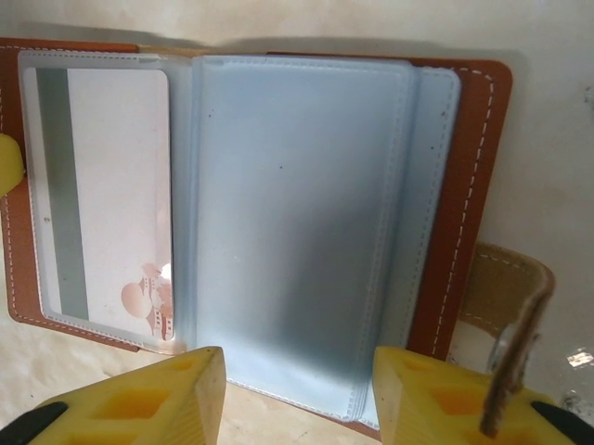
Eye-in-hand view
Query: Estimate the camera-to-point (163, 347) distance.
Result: Around 0.125 m.
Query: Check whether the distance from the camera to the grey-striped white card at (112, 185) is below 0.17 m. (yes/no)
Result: Yes.
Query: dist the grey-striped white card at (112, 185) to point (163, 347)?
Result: Around 0.057 m.
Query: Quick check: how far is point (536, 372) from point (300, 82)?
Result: Around 0.094 m.
